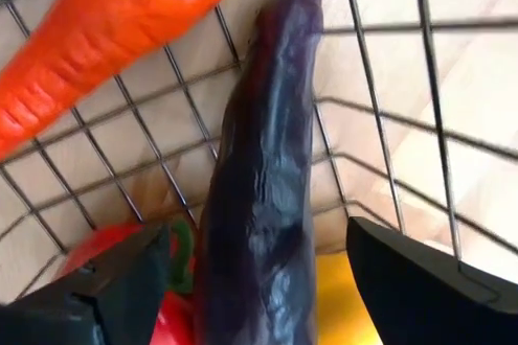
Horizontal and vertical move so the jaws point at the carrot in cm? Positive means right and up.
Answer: [-6.0, 5.2]
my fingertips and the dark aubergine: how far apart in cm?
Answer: 1.2
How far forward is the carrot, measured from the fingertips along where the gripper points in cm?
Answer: 2.4
